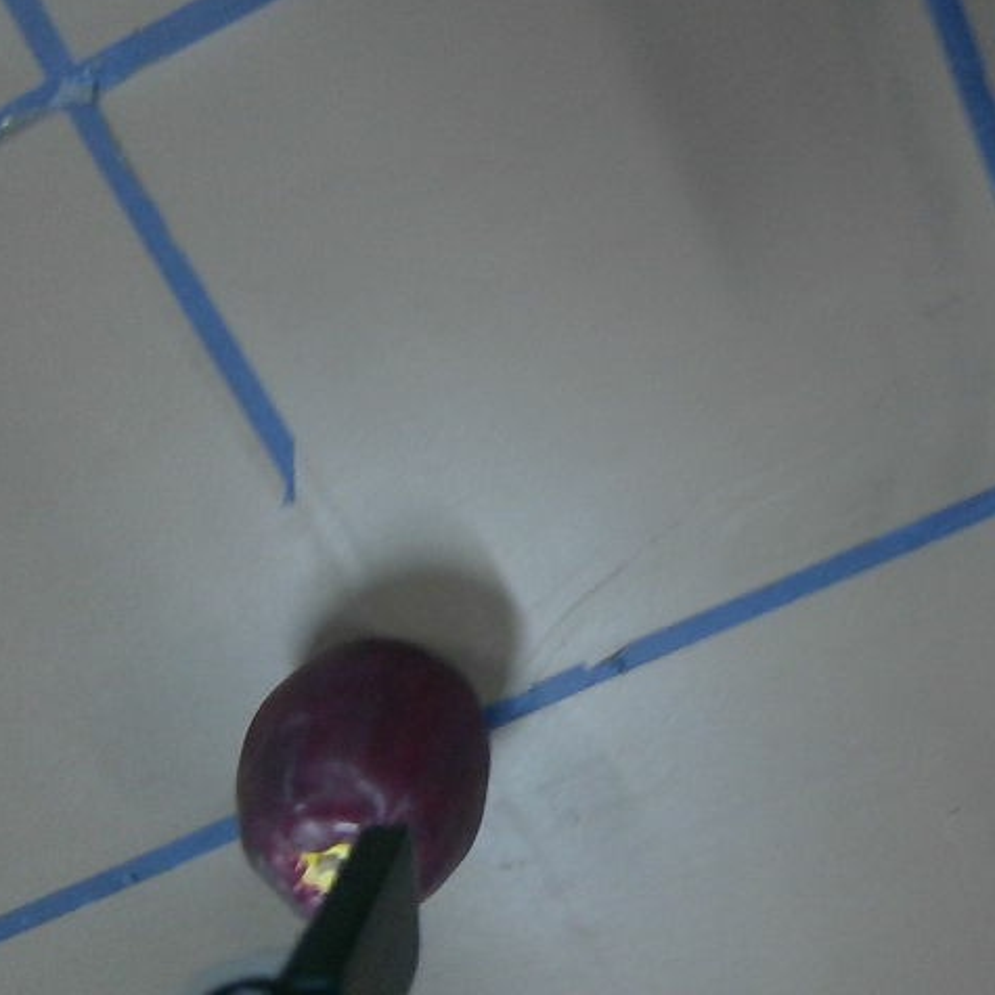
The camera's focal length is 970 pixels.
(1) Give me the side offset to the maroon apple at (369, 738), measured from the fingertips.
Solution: The TCP must translate sideways to align with the maroon apple at (369, 738), by 8.6 cm to the left.
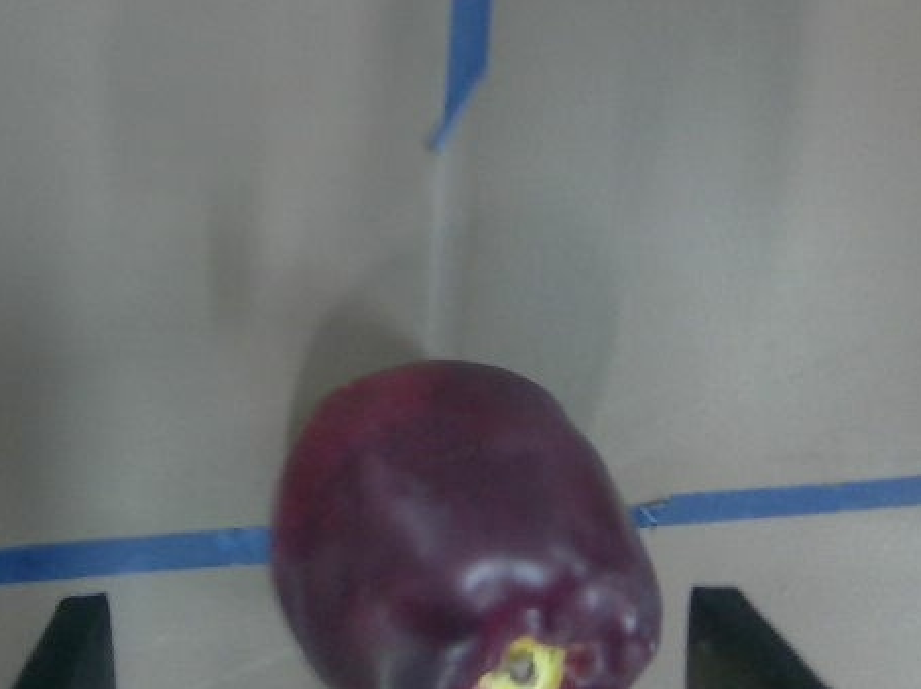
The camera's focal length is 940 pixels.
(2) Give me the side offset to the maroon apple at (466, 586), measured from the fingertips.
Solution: The TCP must translate sideways to align with the maroon apple at (466, 586), by 1.5 cm to the right.
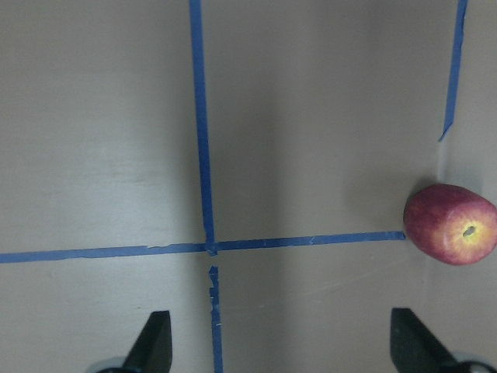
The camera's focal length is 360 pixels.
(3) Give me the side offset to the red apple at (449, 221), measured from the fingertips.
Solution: The TCP must translate sideways to align with the red apple at (449, 221), by 16.2 cm to the right.
